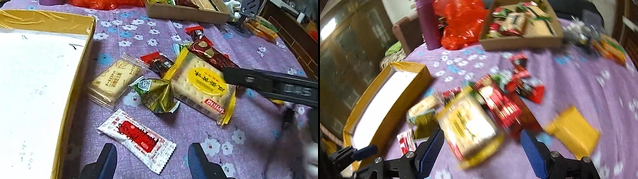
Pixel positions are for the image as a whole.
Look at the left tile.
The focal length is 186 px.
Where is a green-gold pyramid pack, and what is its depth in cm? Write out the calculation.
Location: (158, 95)
Edges: (146, 78), (169, 112)
Size in pixels = sqrt((169 - 146)**2 + (112 - 78)**2) = 41 px
Physical size ~ 4.2 cm
Depth = focal length * physical size / size in pixels = 186 * 4.2 / 41 = 19.1 cm
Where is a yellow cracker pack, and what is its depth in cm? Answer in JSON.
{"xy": [203, 86], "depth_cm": 23.3}
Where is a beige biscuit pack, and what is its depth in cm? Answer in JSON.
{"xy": [113, 81], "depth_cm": 21.7}
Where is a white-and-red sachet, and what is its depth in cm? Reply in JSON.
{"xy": [137, 139], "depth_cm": 17.3}
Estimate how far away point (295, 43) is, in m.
0.919
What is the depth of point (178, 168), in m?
0.176
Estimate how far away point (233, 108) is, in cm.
23.7
